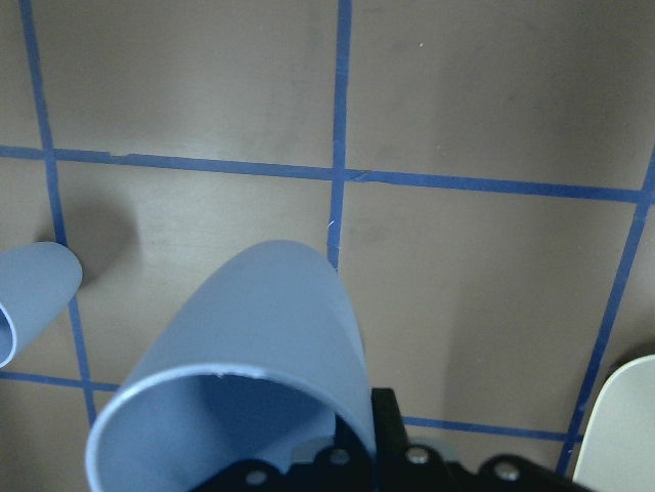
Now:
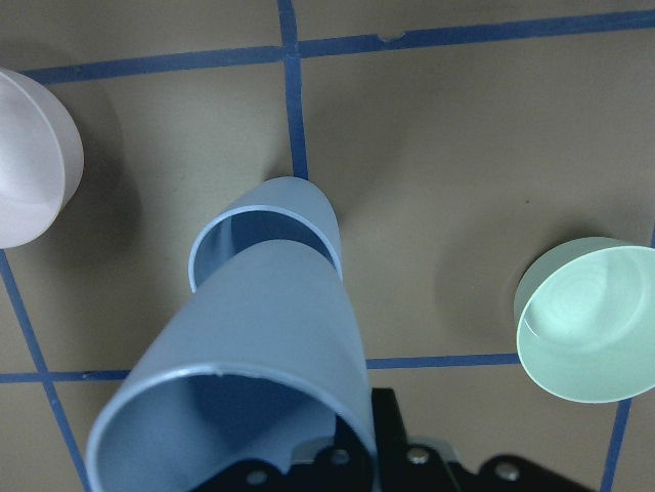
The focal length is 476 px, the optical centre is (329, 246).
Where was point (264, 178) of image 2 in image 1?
[35, 239]
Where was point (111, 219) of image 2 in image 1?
out of view
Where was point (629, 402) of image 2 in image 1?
hidden
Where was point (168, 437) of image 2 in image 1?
moved
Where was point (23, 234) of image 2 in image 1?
out of view
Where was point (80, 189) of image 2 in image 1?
out of view
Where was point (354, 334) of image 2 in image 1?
moved
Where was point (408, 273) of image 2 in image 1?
[144, 324]
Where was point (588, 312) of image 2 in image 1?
hidden
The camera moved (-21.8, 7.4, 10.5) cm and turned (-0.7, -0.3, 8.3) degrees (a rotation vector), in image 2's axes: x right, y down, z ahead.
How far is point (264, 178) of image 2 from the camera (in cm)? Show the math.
Same point in image 1: (35, 239)
Lens distortion: small
Without the rotation = (35, 239) rotated by (0.7, 0.3, -8.3) degrees = (40, 275)
Shift in x = 40 − 264 = -224 px
Pixels from centre = 40 − 329 = -289 px
Depth = (focal length × move right − pixels from centre × move ahead) / shift = (476 × (-21.8) − (-289) × 10.5) / (-224) = (-10376.8 − (-3034.5)) / (-224) = -7342.3 / (-224) = 32.8 cm
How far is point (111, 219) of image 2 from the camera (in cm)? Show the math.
Same point in image 1: out of view, so can't triangulate
Estimated depth ≈ 34.4 cm
